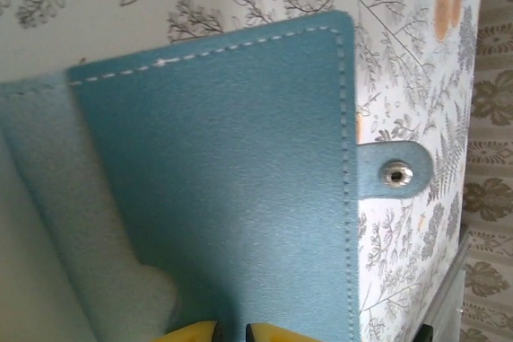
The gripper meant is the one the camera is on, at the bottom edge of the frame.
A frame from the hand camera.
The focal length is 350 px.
Question: How far from the tips of my gripper is the paler pocket page at (56, 218) (millimeters)?
Answer: Approximately 55 mm.

